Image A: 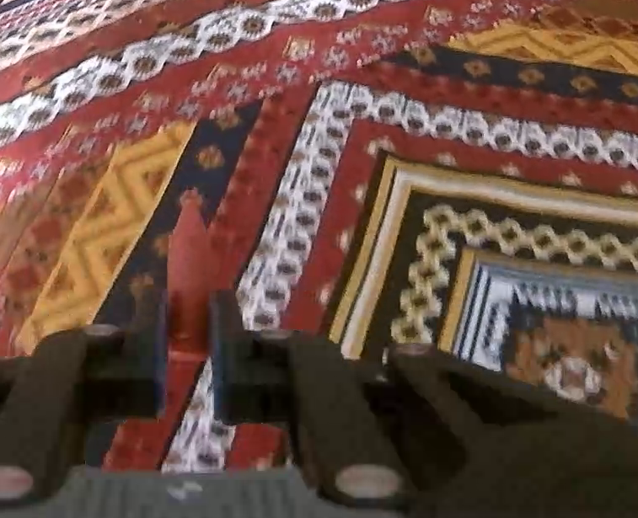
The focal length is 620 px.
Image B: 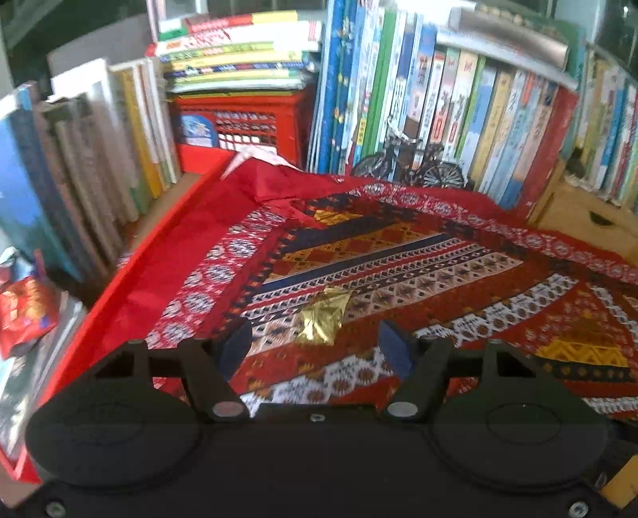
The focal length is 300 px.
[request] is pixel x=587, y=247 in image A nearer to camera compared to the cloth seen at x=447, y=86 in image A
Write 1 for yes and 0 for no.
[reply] 1
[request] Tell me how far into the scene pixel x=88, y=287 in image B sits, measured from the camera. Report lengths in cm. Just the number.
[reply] 27.5
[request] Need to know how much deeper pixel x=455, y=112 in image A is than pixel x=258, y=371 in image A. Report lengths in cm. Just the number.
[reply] 23.7
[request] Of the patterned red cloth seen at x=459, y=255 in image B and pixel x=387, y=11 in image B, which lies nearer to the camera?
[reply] pixel x=387, y=11 in image B
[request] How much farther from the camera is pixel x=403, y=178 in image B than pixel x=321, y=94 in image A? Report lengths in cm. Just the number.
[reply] 8.5
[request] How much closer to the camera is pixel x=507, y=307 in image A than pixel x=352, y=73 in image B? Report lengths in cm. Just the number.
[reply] 4.3
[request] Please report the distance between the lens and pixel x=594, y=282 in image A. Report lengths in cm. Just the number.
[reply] 28.6
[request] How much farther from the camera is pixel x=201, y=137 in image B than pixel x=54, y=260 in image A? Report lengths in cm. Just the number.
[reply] 13.9
